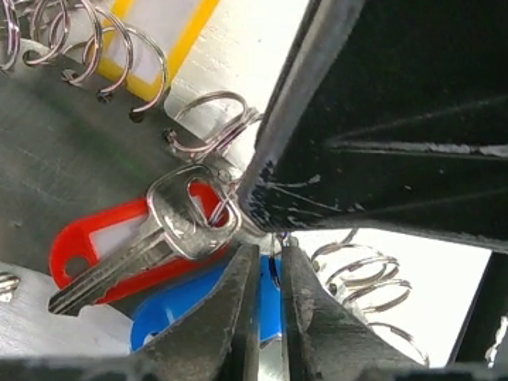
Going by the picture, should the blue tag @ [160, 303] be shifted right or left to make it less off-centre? right
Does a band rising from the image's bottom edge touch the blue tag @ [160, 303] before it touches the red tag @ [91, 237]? yes
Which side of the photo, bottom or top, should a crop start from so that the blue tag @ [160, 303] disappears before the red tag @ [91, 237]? bottom
